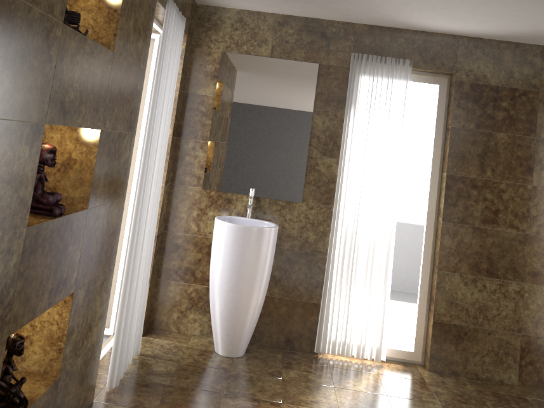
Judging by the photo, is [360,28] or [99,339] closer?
[99,339]

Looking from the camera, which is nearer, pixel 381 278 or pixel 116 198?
pixel 116 198

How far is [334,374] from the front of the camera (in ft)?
13.3

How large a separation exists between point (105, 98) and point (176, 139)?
177cm

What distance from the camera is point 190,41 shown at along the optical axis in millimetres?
4100

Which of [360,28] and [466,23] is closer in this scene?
[466,23]

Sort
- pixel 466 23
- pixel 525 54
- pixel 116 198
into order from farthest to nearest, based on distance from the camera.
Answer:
1. pixel 525 54
2. pixel 466 23
3. pixel 116 198

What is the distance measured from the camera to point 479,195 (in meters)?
4.23

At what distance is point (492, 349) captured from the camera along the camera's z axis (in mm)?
4340

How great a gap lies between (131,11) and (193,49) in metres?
1.63

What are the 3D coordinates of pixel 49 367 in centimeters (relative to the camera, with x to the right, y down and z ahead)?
(-96, 69, 256)

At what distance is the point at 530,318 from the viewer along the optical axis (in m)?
4.31

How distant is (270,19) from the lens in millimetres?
4127

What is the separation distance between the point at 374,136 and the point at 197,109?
1.38m

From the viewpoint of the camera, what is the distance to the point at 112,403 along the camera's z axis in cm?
320

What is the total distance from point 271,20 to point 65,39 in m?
2.52

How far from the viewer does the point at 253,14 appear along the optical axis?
4129 millimetres

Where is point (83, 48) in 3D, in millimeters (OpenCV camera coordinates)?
(-740, -598, 2061)

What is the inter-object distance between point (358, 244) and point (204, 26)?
6.70 ft

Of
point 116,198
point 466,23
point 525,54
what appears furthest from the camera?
point 525,54

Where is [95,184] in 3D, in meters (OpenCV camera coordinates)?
(-0.80, -0.09, 2.53)

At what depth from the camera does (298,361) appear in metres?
4.17

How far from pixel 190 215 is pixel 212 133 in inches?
25.3
